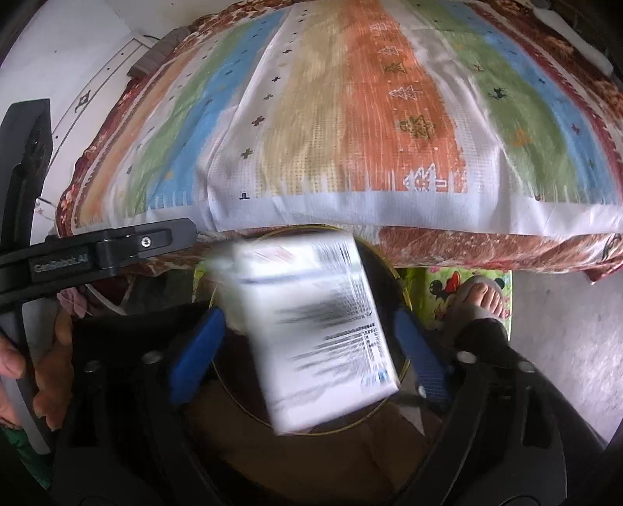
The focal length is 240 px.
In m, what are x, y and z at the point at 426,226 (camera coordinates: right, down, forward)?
(0.120, -0.020, 0.225)

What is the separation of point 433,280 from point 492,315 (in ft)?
0.498

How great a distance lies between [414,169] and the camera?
0.673 ft

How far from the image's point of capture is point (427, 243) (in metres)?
0.248

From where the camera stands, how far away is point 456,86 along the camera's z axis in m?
0.218

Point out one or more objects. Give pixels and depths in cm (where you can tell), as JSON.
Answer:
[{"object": "flat white printed cardboard box", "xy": [312, 331]}, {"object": "green cartoon mat", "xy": [440, 292], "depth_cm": 43.0}, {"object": "sandal", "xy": [483, 315]}]

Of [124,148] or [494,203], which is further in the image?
[124,148]

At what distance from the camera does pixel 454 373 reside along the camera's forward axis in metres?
0.060

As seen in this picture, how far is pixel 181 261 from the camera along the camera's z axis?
0.645 metres

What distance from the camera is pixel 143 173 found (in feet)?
1.164

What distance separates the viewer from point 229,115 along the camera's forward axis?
317 millimetres

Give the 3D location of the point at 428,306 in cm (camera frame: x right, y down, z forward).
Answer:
(24.2, 12.4, 43.6)

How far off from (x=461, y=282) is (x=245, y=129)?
476mm

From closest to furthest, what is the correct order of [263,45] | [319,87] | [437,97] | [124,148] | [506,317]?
[437,97], [319,87], [506,317], [263,45], [124,148]

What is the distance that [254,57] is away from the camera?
0.391 meters

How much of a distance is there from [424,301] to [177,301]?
0.948 m

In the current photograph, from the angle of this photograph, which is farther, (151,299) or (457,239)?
(151,299)

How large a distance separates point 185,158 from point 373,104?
0.271m
